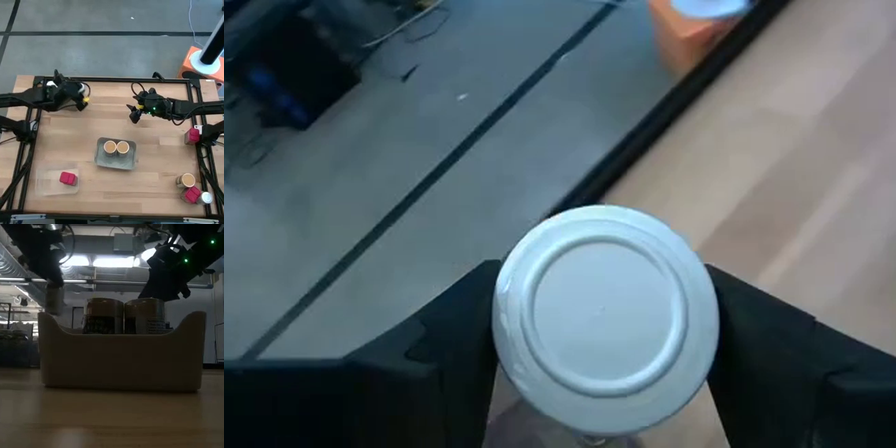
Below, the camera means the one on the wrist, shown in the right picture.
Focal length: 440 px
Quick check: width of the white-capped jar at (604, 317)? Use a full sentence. A gripper closing on the white-capped jar at (604, 317) needs an opening of about 1.7 inches.
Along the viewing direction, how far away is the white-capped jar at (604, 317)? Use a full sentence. The white-capped jar at (604, 317) sits 3.3 inches from the camera.
